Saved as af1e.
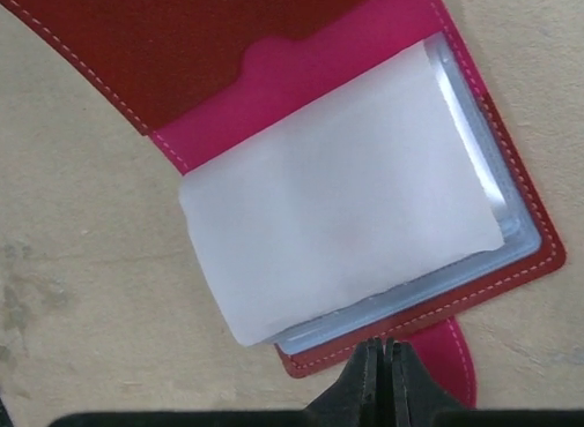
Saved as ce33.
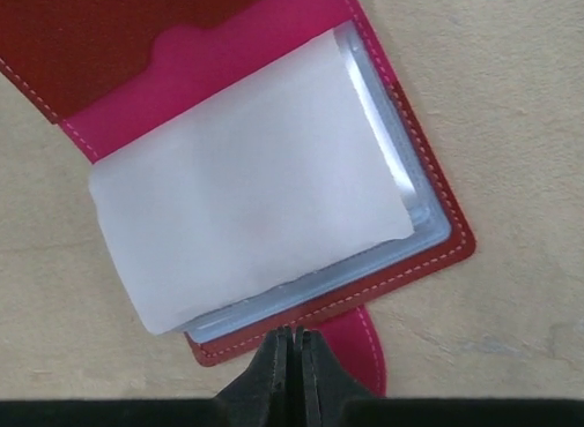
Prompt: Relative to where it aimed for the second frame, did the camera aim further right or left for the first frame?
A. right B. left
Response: B. left

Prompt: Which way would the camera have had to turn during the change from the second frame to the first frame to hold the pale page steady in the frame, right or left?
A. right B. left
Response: A. right

